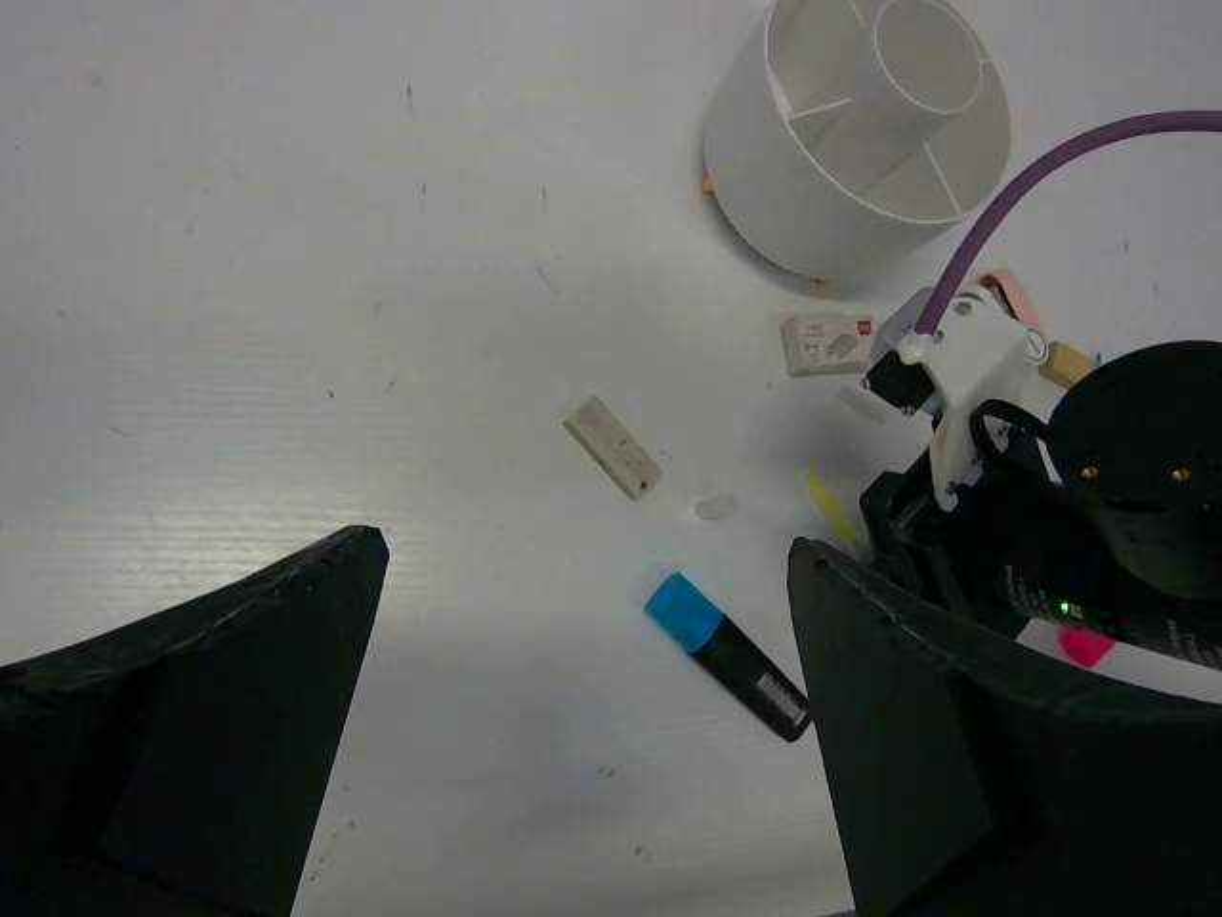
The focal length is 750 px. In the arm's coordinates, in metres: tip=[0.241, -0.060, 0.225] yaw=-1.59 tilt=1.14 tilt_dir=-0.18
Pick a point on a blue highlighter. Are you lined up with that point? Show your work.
Blue highlighter: at (697, 625)
Going straight down, the gripper lands at: (451, 603)
Error right in the picture ≈ 0.118 m
Error up in the picture ≈ -0.009 m
Picture right, in the arm's axes = (cos(yaw), sin(yaw)) = (cos(-1.59), sin(-1.59)) = (-0.019, -1.000)
Picture up, in the arm's axes = (-sin(yaw), cos(yaw)) = (1.000, -0.019)
Move = error right * picture right + error up * picture up = 0.118 * (-0.019, -1.000) + (-0.009) * (1.000, -0.019) = (-0.011, -0.118) m
Goal = tip + move = (0.241, -0.060) + (-0.011, -0.118) = (0.230, -0.178) m
Distance to move = sqrt((-0.011)^2 + (-0.118)^2) = 0.119 m
Lined up (within 0.02 m)? 0.119 >= 0.02, so no
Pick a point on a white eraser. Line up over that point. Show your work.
White eraser: at (833, 342)
Going straight down, the gripper lands at: (451, 603)
Error right in the picture ≈ 0.202 m
Error up in the picture ≈ 0.148 m
Picture right, in the arm's axes = (cos(yaw), sin(yaw)) = (cos(-1.59), sin(-1.59)) = (-0.019, -1.000)
Picture up, in the arm's axes = (-sin(yaw), cos(yaw)) = (1.000, -0.019)
Move = error right * picture right + error up * picture up = 0.202 * (-0.019, -1.000) + 0.148 * (1.000, -0.019) = (0.144, -0.205) m
Goal = tip + move = (0.241, -0.060) + (0.144, -0.205) = (0.385, -0.265) m
Distance to move = sqrt(0.144^2 + (-0.205)^2) = 0.251 m
Lined up already (within 0.02 m)? 0.251 >= 0.02, so no
